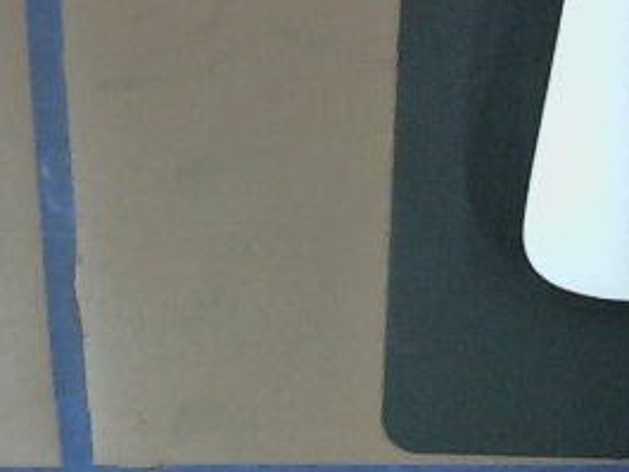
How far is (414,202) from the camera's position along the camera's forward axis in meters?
0.32

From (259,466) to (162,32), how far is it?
0.433 feet

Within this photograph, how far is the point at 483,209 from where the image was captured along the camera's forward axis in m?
0.32

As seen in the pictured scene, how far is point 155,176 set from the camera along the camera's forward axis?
320mm

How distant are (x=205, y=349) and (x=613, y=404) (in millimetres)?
125

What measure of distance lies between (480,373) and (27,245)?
139 millimetres

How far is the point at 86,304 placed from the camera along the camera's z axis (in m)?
0.33

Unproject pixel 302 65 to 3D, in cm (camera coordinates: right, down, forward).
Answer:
(-0.3, -4.8, 31.2)

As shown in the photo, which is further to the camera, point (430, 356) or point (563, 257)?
point (430, 356)

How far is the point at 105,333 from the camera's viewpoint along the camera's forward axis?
330mm

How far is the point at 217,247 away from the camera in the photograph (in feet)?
1.06

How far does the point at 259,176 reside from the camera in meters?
0.32

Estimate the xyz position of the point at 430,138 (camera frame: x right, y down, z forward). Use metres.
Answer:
(0.033, -0.028, 0.315)

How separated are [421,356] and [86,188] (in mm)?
109

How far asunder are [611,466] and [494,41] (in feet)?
0.44

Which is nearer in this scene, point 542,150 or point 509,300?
point 542,150

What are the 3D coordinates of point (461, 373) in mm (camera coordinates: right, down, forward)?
(44, 42, 328)

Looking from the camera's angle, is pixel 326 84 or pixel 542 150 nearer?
pixel 542 150

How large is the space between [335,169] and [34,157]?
86mm

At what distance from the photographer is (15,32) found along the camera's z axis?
0.31m

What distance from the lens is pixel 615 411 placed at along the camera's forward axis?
32.8 cm
